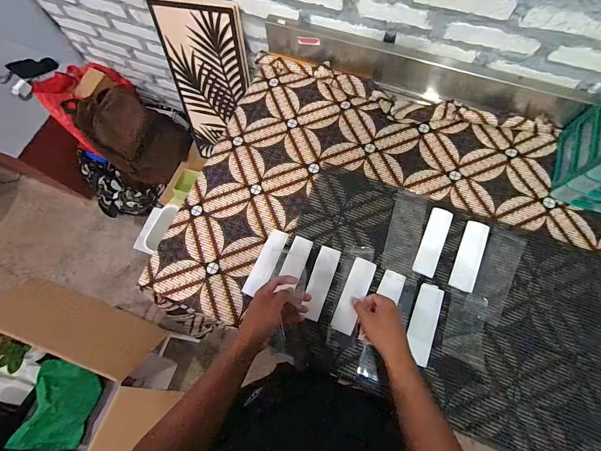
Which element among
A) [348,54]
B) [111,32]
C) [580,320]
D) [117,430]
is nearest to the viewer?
[580,320]

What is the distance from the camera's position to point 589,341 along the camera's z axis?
23.85 inches

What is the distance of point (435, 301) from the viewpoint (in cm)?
62.3

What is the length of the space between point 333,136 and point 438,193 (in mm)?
295

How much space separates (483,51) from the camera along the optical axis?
704mm

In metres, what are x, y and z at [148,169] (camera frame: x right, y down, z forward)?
(-0.715, -0.263, 1.431)

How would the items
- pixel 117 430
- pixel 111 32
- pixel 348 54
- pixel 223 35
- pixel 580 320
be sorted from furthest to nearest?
pixel 111 32, pixel 223 35, pixel 348 54, pixel 117 430, pixel 580 320

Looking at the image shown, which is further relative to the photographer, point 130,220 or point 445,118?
point 130,220

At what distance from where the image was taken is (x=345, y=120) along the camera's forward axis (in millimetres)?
807

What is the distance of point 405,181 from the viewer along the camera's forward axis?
29.08 inches

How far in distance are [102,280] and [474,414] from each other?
173.1cm

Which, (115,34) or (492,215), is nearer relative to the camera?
(492,215)

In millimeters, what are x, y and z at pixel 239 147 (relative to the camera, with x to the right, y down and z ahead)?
(-160, -203, 795)

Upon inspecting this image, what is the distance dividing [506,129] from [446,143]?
148mm

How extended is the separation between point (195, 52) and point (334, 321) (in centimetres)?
95.5

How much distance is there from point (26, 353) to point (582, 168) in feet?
4.879

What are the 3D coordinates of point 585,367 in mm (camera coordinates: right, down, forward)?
(546, 271, 591)

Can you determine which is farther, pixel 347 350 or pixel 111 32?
pixel 111 32

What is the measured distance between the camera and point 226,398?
472 mm

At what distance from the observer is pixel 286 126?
807mm

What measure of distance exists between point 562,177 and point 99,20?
5.286 ft

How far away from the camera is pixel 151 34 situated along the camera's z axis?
1137mm

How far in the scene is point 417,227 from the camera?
0.694m
